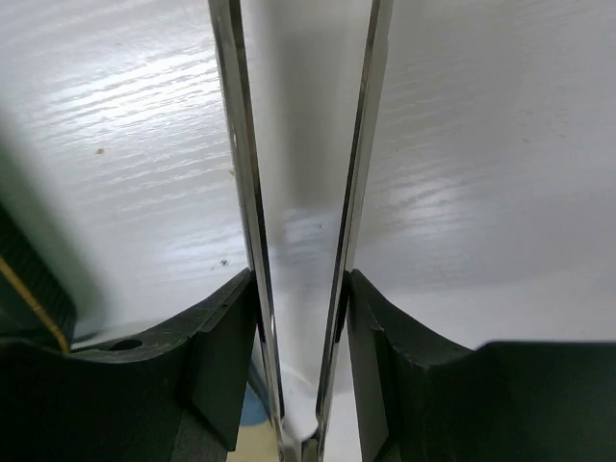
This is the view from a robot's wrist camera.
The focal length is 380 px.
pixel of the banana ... Not in frame
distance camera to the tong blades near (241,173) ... 13.7 centimeters
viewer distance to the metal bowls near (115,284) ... Metal bowls not visible
